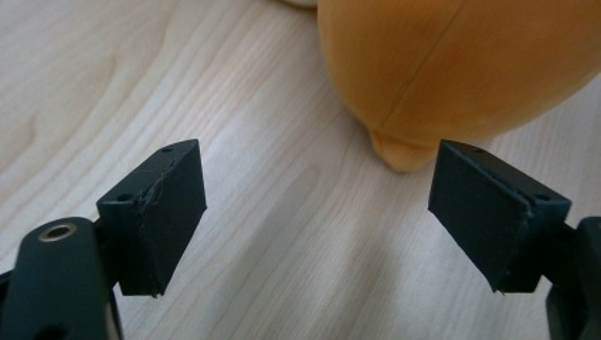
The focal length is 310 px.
Question: Pixel (189, 279) vs the pumpkin at (452, 64): is the first one nearer the camera? (yes/no)
Answer: No.

Question: Pixel (248, 34) — depth? Tell me briefly.
Answer: It's 7.0 in away.

Question: Pixel (503, 75) nearer to the lens than pixel (262, 61)? (yes/no)
Answer: Yes.

Question: Pixel (55, 78) is how far from the camera? Tell me briefly.
Answer: It's roughly 6.3 in from the lens.

Question: In the actual world, pixel (262, 61) is how far from the pumpkin at (452, 64)? Tell me briefly.
Answer: My estimate is 4.3 in.

Question: How far is pixel (299, 50) away from pixel (537, 133)? Tell me briefly.
Answer: ~5.1 in

Question: please estimate depth for pixel (299, 50)
Tell me briefly.
Answer: That's 6.8 in.

